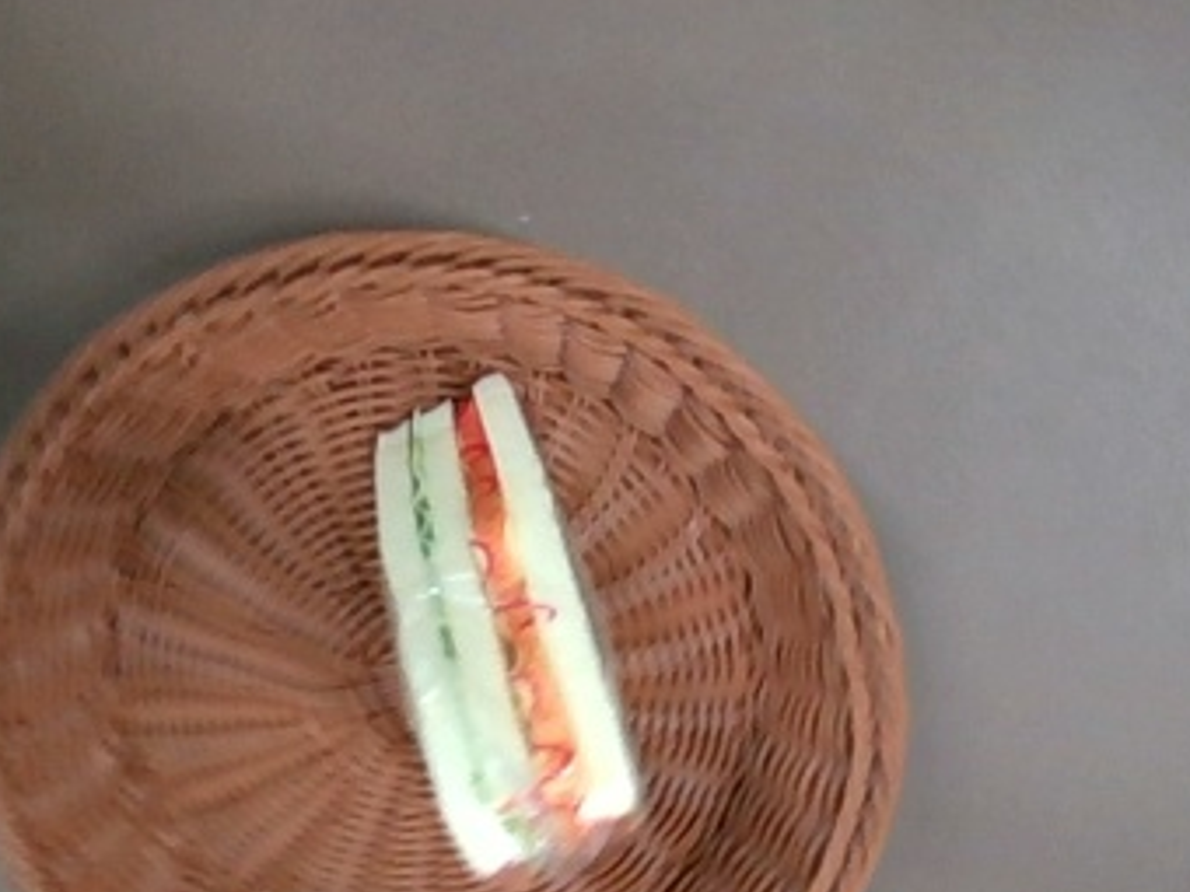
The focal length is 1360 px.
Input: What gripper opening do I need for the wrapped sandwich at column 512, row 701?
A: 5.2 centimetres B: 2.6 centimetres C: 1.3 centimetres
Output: A
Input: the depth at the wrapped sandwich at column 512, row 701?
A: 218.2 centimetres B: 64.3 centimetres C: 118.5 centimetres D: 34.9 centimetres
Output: D
